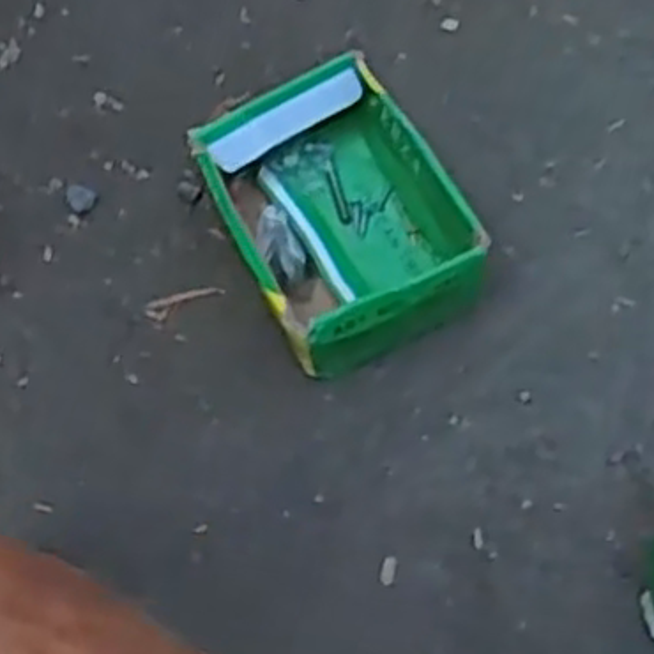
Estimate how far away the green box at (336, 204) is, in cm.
60.5
